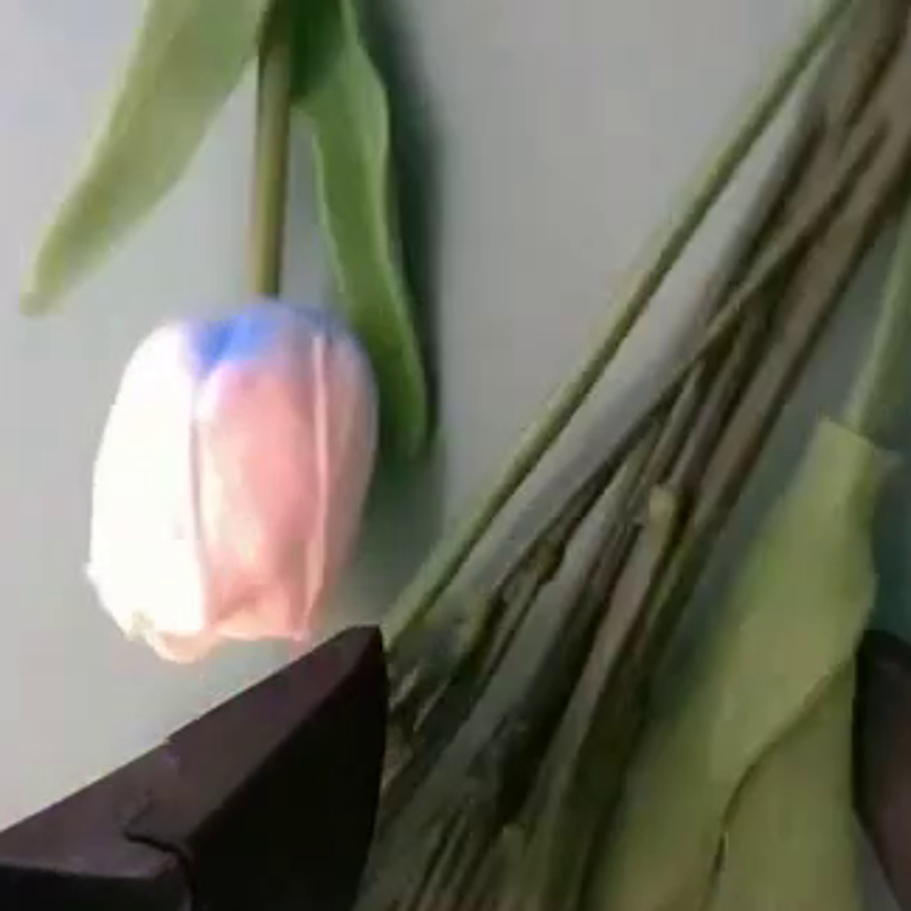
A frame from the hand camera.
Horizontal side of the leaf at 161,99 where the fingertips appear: right
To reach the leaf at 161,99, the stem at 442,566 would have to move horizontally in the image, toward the left.
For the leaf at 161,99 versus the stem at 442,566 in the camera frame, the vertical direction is up.
